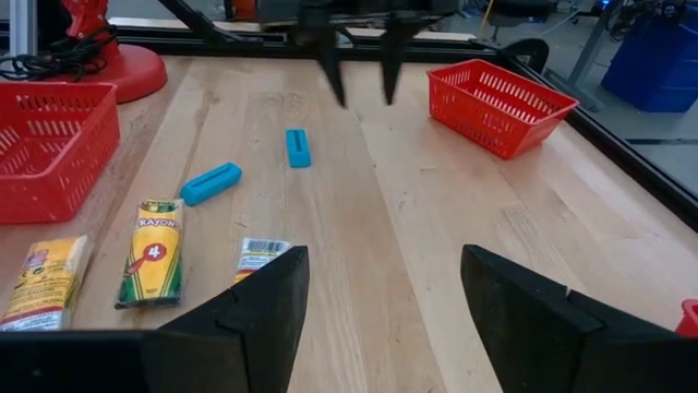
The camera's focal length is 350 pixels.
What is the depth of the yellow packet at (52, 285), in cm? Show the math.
True size ≈ 3.5 cm
Edges: (20, 276), (76, 293)
Size in pixels = √((76 - 20)² + (293 - 276)²) = 59 px
Distance = focal length × true size / size in pixels = 350 × 3.5 / 59 = 20.8 cm
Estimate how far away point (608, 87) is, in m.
2.866
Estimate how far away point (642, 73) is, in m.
2.584
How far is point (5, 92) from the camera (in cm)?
33.6
